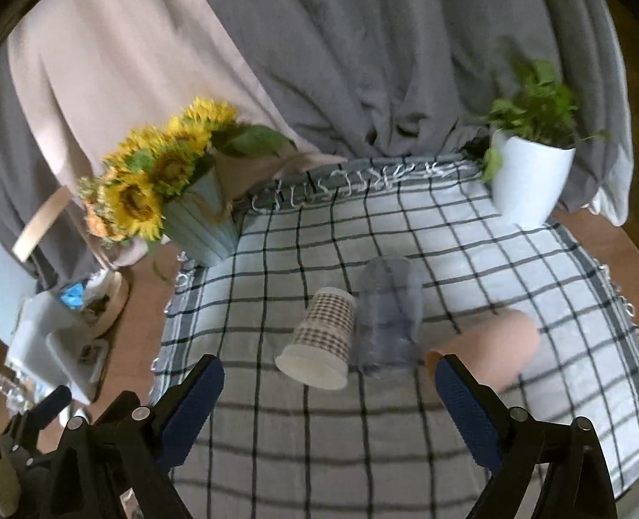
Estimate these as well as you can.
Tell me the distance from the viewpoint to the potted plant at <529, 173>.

10.8 in

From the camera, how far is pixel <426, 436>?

7.9 in

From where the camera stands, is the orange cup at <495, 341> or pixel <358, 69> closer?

the orange cup at <495, 341>

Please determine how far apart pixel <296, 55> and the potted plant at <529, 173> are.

15.0 in

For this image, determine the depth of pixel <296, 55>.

13.0 in

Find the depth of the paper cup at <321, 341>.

9.4 in

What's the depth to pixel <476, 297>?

11.5 in

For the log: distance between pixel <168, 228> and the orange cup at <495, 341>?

17.7 in

